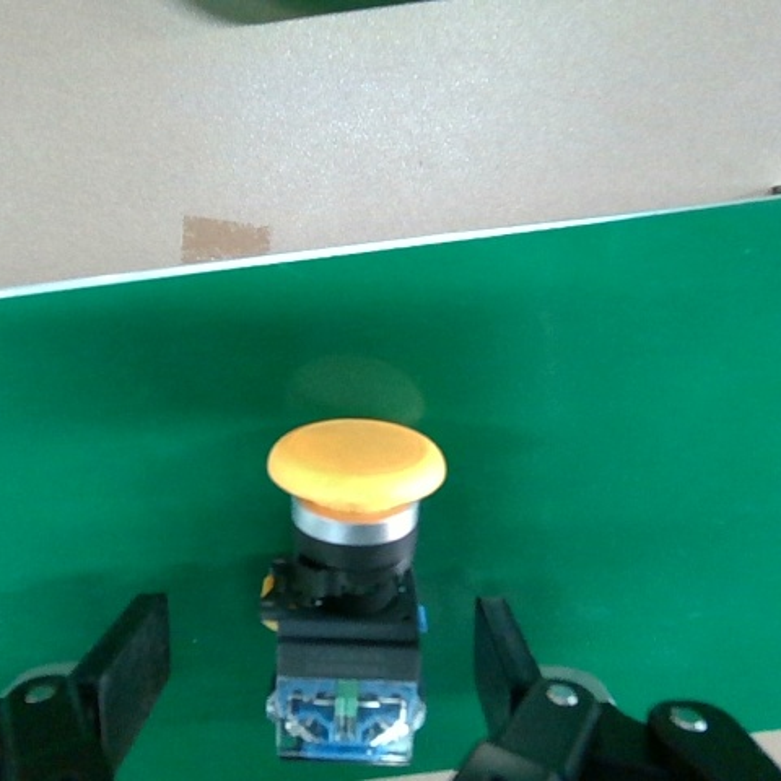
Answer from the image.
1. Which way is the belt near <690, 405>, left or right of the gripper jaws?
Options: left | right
right
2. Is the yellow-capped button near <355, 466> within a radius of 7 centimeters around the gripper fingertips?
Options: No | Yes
Yes
